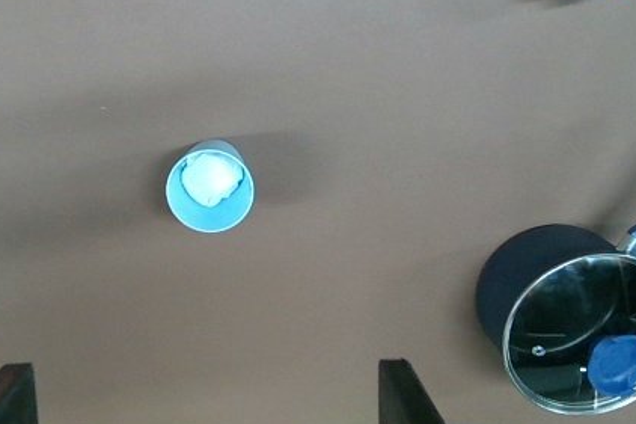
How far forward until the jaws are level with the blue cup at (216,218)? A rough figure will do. Roughly 378 millimetres
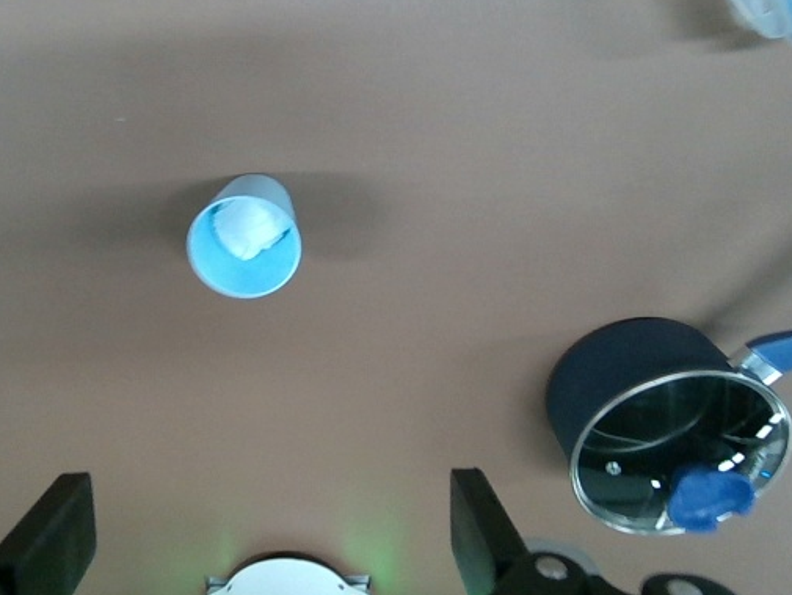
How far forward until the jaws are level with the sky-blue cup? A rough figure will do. Roughly 276 millimetres
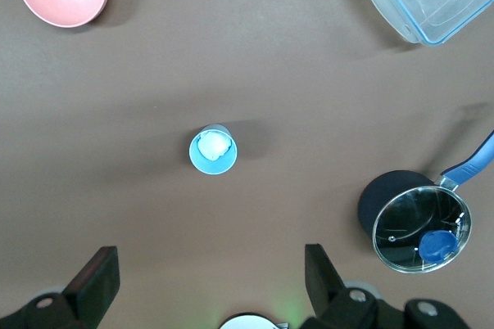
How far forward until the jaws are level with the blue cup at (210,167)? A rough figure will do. Roughly 376 millimetres
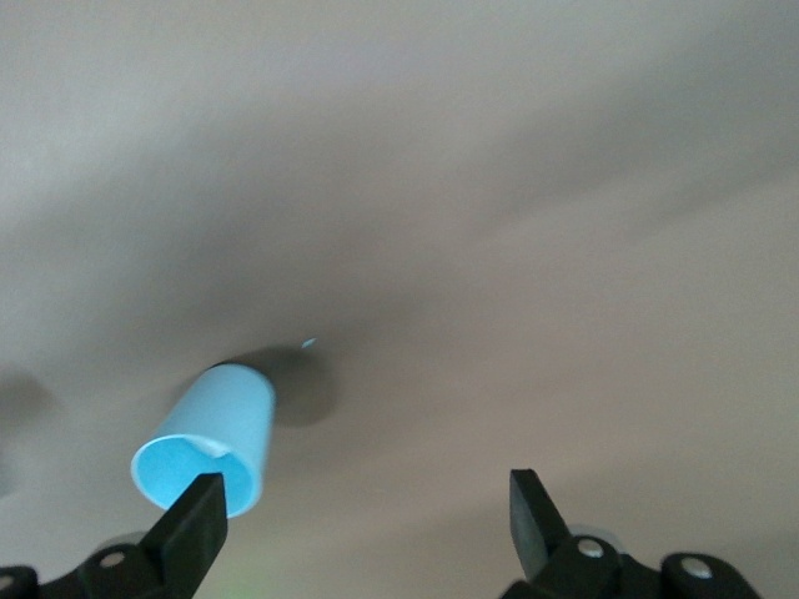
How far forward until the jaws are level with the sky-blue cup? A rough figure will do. Roughly 99 millimetres
